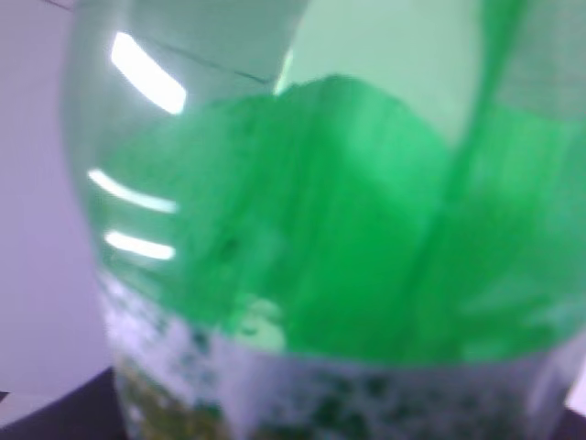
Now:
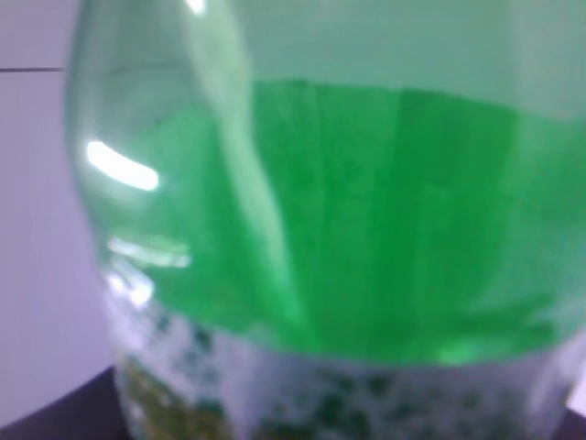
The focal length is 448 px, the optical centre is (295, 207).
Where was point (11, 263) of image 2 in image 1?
out of view
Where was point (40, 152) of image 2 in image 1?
out of view
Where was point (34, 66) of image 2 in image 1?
out of view
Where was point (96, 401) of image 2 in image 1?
on the gripper
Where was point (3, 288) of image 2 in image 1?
out of view
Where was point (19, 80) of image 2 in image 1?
out of view
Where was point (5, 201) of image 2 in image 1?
out of view
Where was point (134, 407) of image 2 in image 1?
on the gripper
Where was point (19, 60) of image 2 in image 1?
out of view
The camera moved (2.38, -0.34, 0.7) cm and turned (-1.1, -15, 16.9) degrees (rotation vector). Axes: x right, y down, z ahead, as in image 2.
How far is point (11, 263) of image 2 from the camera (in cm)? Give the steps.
In image 1: out of view, so can't triangulate
Estimated depth ~ 39.1 cm
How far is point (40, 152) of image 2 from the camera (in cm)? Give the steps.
In image 1: out of view, so can't triangulate
Estimated depth ~ 38.0 cm
